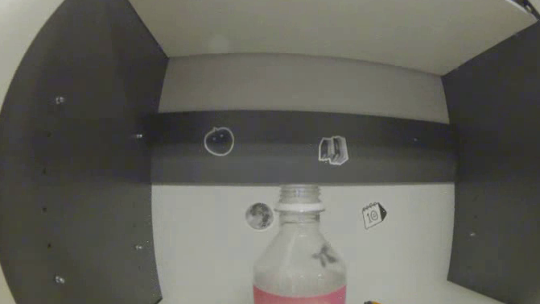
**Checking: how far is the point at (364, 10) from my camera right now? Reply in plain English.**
About 271 mm from the camera.

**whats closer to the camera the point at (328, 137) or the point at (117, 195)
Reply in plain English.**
the point at (117, 195)

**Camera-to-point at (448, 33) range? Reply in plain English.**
The depth is 273 mm.

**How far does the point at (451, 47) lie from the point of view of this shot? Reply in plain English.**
The depth is 305 mm.

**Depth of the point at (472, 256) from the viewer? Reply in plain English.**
Maybe 288 mm.

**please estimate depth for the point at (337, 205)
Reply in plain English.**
Roughly 363 mm from the viewpoint.

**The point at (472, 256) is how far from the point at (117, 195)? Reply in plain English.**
About 523 mm, straight-line.

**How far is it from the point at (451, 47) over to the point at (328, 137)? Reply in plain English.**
Best guess: 274 mm.

